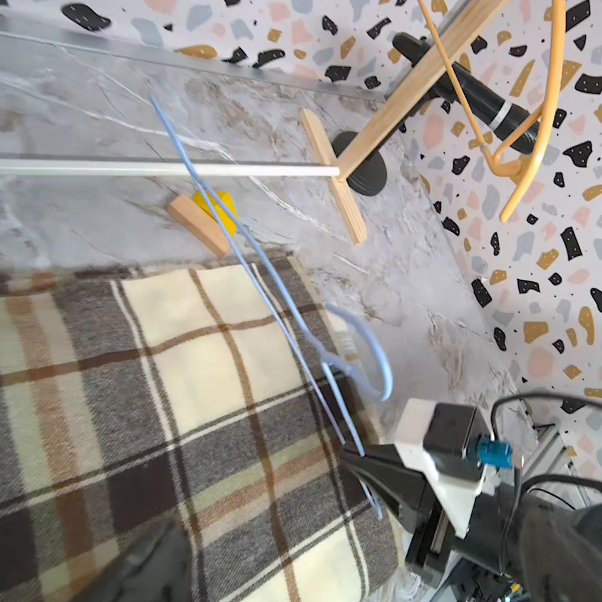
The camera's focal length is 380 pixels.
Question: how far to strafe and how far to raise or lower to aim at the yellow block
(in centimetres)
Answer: Left: 16.0cm / up: 0.2cm.

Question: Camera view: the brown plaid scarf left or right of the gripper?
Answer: Left.

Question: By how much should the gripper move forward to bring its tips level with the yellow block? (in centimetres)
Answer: Approximately 41.3cm.

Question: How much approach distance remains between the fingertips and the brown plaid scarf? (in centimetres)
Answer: Approximately 14.8cm.

